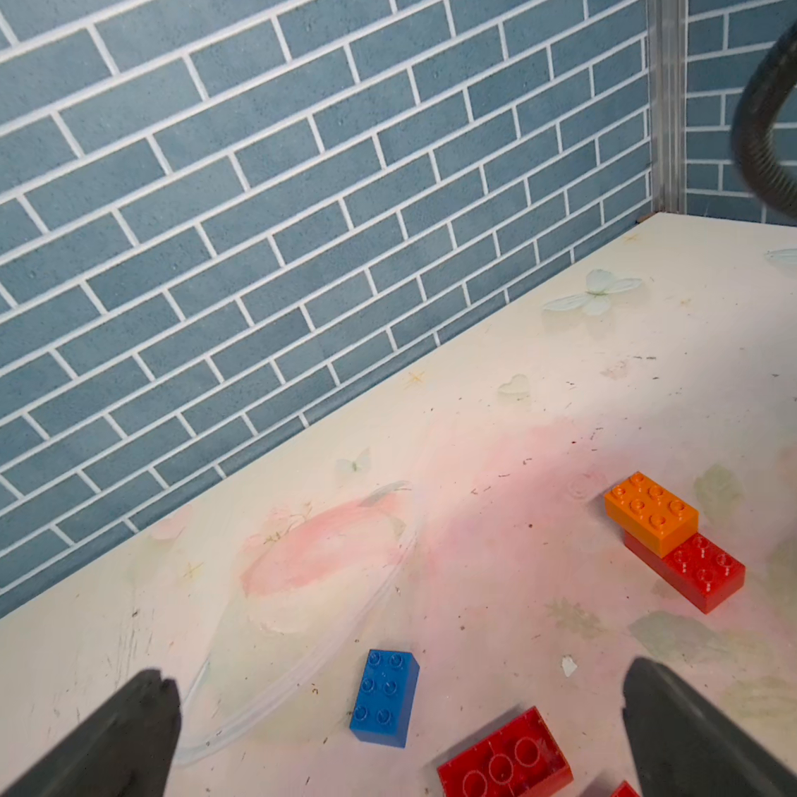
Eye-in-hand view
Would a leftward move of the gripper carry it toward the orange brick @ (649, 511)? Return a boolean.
false
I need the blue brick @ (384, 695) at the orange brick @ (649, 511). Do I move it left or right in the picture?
right
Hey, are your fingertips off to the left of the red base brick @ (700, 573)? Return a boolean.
true
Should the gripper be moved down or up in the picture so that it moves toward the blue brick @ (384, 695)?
down
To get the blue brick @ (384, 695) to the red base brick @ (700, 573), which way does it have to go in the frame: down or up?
up
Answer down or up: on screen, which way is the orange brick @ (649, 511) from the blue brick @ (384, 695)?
up
